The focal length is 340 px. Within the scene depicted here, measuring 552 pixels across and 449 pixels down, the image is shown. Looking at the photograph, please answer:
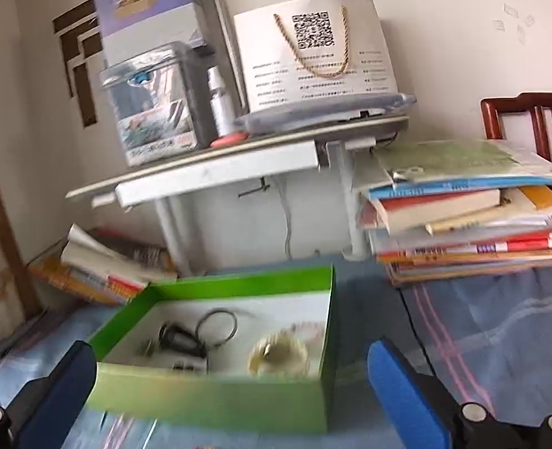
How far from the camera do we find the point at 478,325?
34.1 centimetres

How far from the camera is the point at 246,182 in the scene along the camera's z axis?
66.8 centimetres

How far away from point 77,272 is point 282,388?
51.5cm

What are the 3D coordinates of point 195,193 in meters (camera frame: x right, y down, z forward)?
(-0.163, -0.064, 0.688)

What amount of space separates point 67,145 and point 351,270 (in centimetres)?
65.8

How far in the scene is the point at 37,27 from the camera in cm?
58.7

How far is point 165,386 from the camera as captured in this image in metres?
0.272

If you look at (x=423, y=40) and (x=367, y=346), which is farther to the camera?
(x=423, y=40)

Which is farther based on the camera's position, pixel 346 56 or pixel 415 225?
pixel 346 56

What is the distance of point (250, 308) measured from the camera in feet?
1.492

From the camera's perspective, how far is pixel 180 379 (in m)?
0.265

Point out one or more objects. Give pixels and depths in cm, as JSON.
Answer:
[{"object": "green box", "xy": [217, 400], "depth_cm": 26.4}, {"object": "blue bedsheet", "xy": [519, 358], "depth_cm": 26.5}]

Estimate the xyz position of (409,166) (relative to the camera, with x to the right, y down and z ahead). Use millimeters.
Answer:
(182, -79, 438)

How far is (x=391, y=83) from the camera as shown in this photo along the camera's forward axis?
508 millimetres

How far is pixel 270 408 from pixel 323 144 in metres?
0.272

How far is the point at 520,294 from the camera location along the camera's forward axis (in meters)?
0.359

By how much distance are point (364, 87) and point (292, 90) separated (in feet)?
0.376

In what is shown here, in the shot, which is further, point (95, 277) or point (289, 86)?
point (95, 277)
